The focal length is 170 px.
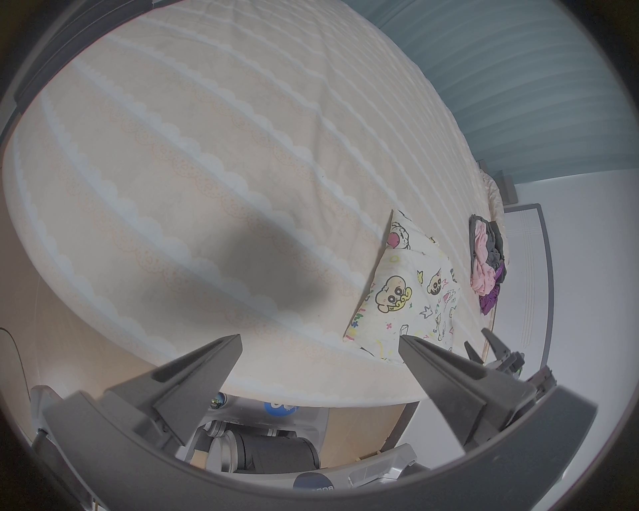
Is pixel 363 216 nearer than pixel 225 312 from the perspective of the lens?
No

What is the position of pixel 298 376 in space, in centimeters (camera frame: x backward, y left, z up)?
(-16.0, 2.2, -12.8)

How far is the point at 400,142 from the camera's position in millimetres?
291

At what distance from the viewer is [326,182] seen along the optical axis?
19.3cm

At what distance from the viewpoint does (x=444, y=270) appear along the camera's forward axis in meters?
0.250

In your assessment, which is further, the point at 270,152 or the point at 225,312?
the point at 270,152

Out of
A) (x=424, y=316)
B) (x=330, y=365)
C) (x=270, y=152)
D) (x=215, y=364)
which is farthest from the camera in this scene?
(x=424, y=316)

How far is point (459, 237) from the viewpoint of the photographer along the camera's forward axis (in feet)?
1.406

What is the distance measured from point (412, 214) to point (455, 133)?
836mm

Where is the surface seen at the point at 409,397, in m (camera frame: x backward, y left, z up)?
(-0.286, -0.200, -0.312)

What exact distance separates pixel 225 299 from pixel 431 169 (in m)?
0.499

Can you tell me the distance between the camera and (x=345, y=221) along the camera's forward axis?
0.203m

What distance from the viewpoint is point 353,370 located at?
0.196m

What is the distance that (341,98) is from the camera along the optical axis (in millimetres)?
218

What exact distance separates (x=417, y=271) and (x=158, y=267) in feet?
0.885

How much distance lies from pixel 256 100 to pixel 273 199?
0.128 m

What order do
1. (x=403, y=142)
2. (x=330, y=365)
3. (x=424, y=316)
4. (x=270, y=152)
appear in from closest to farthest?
(x=270, y=152), (x=330, y=365), (x=424, y=316), (x=403, y=142)

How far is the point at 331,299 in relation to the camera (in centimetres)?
18.4

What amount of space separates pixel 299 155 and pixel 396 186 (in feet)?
0.583

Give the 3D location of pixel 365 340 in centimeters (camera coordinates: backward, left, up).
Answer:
(-17.5, -5.1, -9.3)

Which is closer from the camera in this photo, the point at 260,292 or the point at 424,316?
the point at 260,292

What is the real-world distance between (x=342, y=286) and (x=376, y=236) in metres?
0.087

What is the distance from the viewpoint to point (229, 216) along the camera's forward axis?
0.136 m
